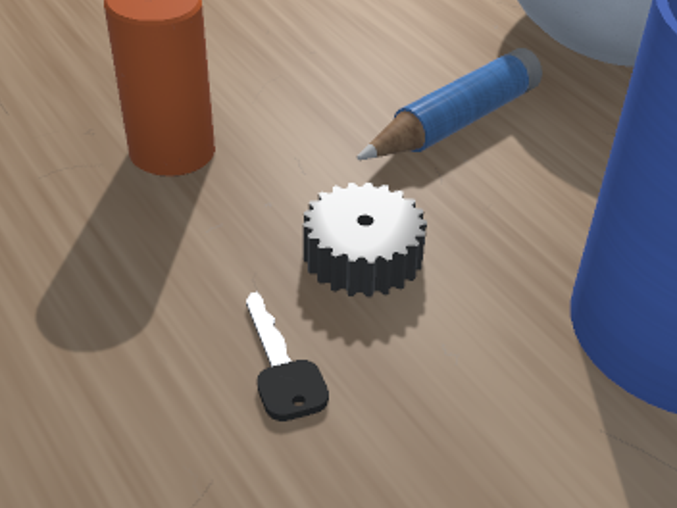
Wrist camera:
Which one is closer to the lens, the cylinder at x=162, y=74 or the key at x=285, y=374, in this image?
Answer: the key
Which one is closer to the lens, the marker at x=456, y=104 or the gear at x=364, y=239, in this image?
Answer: the gear
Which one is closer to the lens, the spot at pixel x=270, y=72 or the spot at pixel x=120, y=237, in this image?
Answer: the spot at pixel x=120, y=237
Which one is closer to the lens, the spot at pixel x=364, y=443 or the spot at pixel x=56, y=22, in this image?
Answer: the spot at pixel x=364, y=443
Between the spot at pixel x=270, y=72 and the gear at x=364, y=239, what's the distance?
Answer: 134 millimeters
